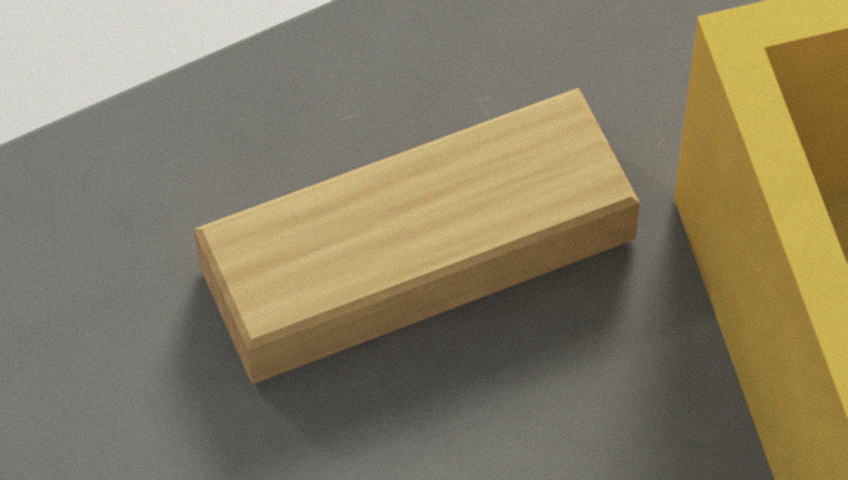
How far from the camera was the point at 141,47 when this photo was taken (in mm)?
1461

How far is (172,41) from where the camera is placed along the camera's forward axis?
1463 mm

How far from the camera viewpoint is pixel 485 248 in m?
0.673

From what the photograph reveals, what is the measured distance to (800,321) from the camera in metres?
0.610

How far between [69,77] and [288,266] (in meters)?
0.798

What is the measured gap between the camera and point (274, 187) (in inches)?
27.71

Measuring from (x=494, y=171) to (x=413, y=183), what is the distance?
0.018m

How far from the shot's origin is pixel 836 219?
0.695 meters

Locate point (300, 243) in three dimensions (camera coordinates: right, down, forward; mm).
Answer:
(-27, 1, 674)

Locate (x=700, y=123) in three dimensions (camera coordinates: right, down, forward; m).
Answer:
(0.059, -0.025, 0.657)

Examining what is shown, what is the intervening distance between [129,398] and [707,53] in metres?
0.150

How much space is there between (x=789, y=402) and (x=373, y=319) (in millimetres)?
96

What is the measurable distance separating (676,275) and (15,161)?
15.4cm

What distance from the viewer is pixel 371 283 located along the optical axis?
2.196 ft

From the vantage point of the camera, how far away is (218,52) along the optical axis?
72.2 centimetres

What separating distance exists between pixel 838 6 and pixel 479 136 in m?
0.092

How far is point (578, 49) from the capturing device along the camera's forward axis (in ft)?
2.367

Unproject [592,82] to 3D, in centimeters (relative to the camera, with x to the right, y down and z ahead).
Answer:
(3.9, -3.7, 71.7)
